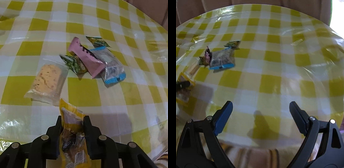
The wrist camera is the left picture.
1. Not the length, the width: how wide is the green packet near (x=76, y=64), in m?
Roughly 0.026 metres.
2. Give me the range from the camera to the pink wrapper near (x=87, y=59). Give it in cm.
Roughly 16.6 centimetres.
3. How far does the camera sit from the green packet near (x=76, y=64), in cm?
Roughly 17.2 centimetres.
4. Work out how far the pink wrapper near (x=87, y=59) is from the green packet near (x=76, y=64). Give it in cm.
Roughly 2.2 centimetres.
